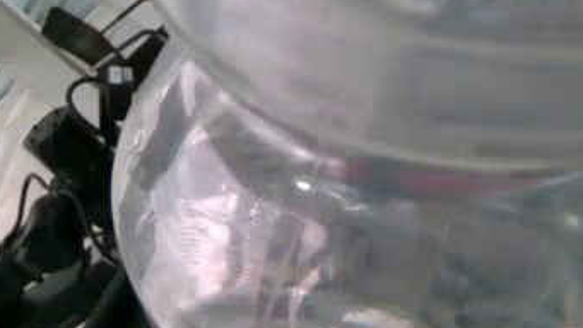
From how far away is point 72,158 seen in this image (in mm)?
508

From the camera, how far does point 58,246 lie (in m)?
0.523

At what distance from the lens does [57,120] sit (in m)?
0.493

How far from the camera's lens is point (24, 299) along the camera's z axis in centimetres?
53.2

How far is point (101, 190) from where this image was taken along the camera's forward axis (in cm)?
51.5

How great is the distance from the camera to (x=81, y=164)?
0.513 metres
